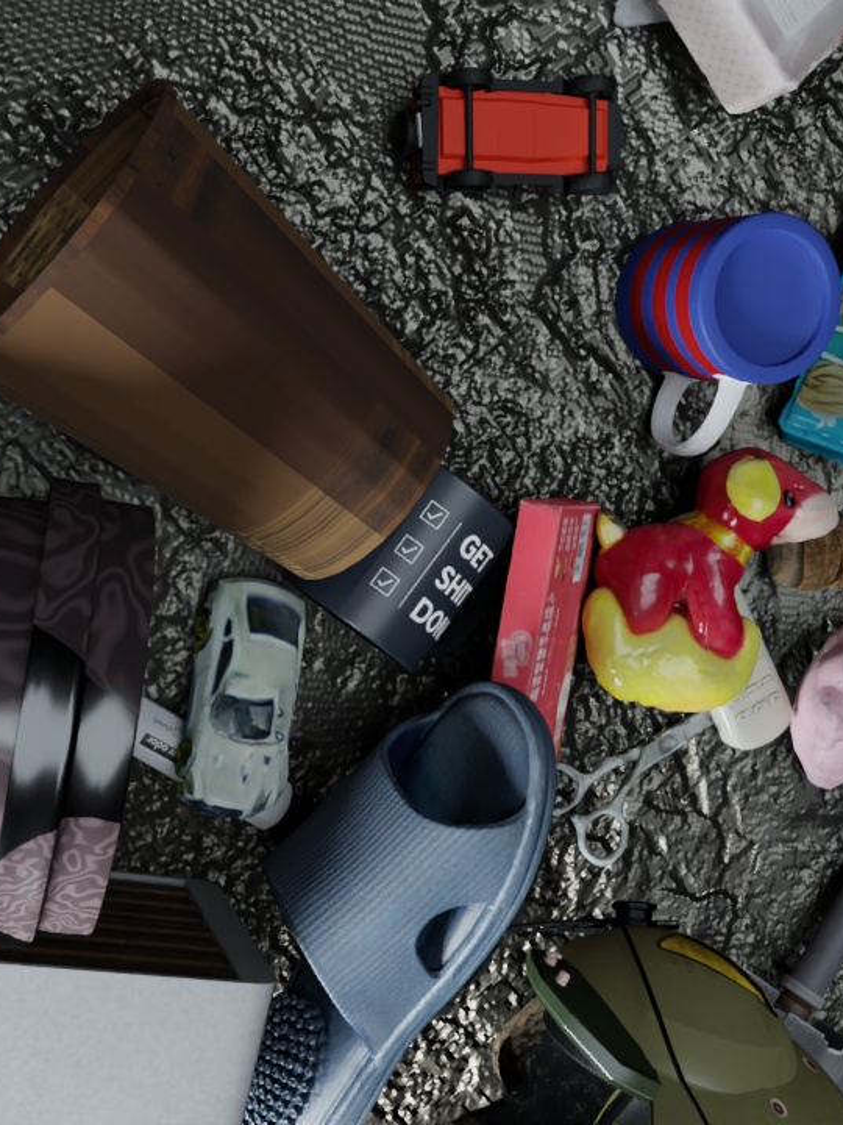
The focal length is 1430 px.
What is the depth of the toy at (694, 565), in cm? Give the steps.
Opposite edges: (713, 460), (712, 710)
True size: about 11.9 cm
Apparent size = sqrt((713 - 712)^2 + (710 - 460)^2) = 250 px
Depth = focal length * true size / apparent size = 1430 * 11.9 / 250 = 68.1 cm
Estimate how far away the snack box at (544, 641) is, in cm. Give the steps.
Opposite edges: (594, 503), (554, 754)
True size: about 11.7 cm
Apparent size = sqrt((594 - 554)^2 + (754 - 503)^2) = 254 px
Depth = focal length * true size / apparent size = 1430 * 11.7 / 254 = 65.9 cm
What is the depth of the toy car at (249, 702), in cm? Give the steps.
Opposite edges: (253, 577), (231, 816)
True size: about 10.5 cm
Apparent size = sqrt((253 - 231)^2 + (816 - 577)^2) = 240 px
Depth = focal length * true size / apparent size = 1430 * 10.5 / 240 = 62.6 cm
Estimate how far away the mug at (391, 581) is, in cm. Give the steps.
Opposite edges: (354, 631), (502, 514)
True size: about 8.5 cm
Apparent size = sqrt((502 - 354)^2 + (631 - 514)^2) = 189 px
Depth = focal length * true size / apparent size = 1430 * 8.5 / 189 = 64.3 cm
